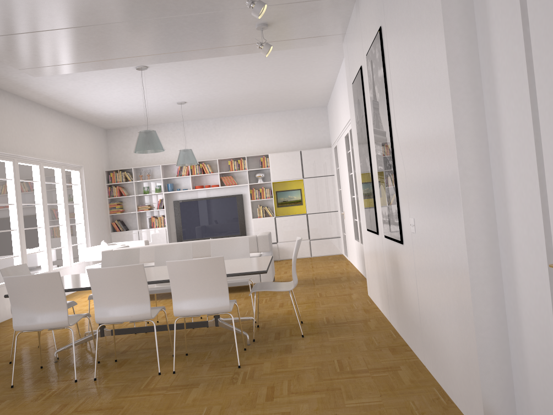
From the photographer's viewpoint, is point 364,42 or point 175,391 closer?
point 175,391

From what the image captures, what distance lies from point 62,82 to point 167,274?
14.5 ft

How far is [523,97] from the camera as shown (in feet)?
6.75

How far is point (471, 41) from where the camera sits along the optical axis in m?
2.47

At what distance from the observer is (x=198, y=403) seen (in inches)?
133

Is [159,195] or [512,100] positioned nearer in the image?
[512,100]

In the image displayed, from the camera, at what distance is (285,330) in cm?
505

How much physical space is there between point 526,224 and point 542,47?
2.49 feet

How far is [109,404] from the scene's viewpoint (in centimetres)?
351

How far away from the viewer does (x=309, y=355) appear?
417cm

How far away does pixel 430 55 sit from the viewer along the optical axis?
272 centimetres

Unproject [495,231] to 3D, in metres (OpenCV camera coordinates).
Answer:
(1.11, 0.12, 2.47)

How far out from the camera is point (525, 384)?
2344mm

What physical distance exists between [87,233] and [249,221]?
11.8 feet

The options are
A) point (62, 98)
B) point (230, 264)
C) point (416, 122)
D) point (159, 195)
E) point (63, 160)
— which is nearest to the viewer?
point (416, 122)

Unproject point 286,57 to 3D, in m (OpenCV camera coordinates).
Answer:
(0.16, -2.28, 7.37)

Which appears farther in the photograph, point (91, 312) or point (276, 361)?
point (91, 312)

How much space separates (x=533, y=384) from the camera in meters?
2.26

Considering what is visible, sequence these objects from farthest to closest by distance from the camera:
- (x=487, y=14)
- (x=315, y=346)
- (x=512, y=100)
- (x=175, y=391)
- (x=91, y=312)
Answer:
(x=91, y=312), (x=315, y=346), (x=175, y=391), (x=487, y=14), (x=512, y=100)

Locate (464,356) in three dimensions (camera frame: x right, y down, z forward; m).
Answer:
(1.03, 0.81, 2.69)

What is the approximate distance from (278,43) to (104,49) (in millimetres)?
2119

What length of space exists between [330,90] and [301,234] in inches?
132

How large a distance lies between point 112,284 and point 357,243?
518cm
